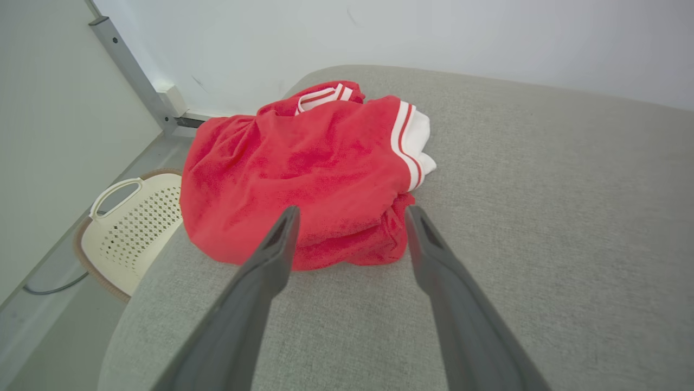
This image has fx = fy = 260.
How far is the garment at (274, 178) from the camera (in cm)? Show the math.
Real size ≈ 22.2 cm
Edge pixels: (181, 186), (435, 166)
Size in the image = √((435 − 181)² + (186 − 166)²) = 255 px
Depth = focal length × real size ÷ size in the image = 260 × 22.2 ÷ 255 = 22.6 cm
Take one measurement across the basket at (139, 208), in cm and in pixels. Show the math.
Real size ≈ 25.1 cm
Edge pixels: (94, 276), (167, 169)
Size in the image = √((167 − 94)² + (276 − 169)²) = 130 px
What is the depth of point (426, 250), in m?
0.083
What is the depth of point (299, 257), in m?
0.164
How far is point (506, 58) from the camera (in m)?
0.463
